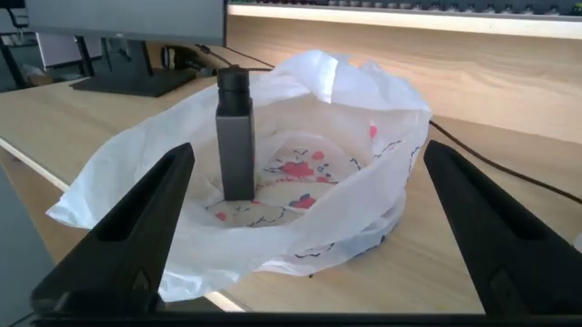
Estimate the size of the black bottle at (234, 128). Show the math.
Physical span ≈ 13.6 cm
Opposite edges: (232, 66), (238, 200)
Span in pixels = √((238 − 232)² + (200 − 66)²) = 134 px
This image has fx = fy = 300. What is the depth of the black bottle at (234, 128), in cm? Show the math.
Depth = focal length × physical span ÷ span in pixels = 300 × 13.6 ÷ 134 = 30.4 cm
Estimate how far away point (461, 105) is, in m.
0.514
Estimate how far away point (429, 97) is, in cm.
54.1
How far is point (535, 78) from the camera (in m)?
0.438
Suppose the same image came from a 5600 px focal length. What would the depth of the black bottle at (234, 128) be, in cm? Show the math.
Depth = focal length × physical span ÷ span in pixels = 5600 × 13.6 ÷ 134 = 568.4 cm
